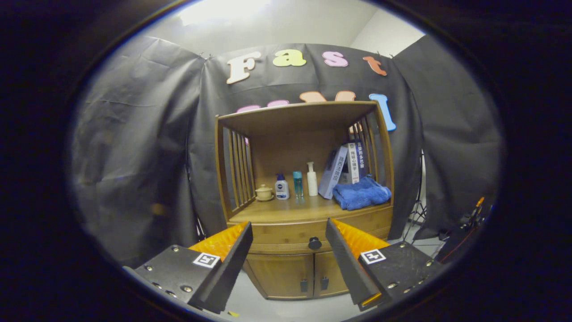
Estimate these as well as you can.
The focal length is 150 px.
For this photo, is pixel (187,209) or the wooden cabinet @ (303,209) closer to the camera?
the wooden cabinet @ (303,209)

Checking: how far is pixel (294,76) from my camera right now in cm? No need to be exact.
76 cm

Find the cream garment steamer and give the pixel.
cream garment steamer not found

